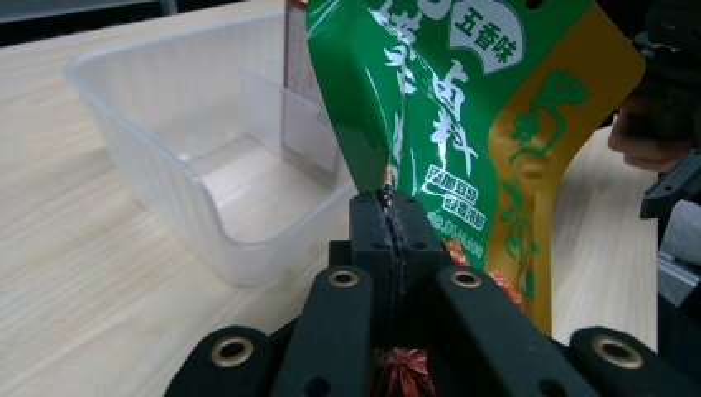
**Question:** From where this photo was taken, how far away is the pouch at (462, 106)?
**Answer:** The depth is 14.9 centimetres.

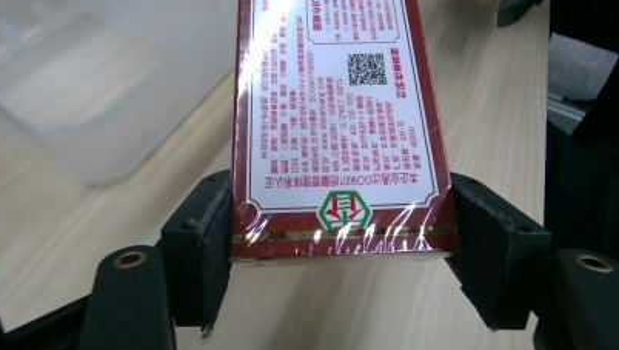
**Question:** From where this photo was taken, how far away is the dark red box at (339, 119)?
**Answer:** The depth is 9.2 centimetres.

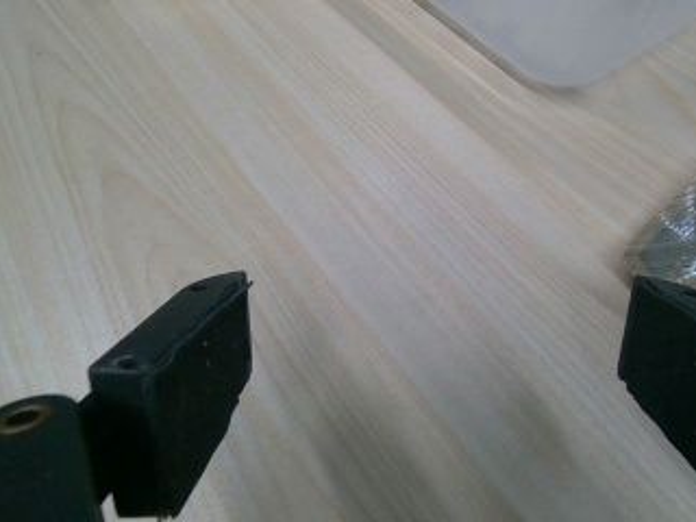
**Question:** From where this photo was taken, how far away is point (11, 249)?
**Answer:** The depth is 15.7 centimetres.

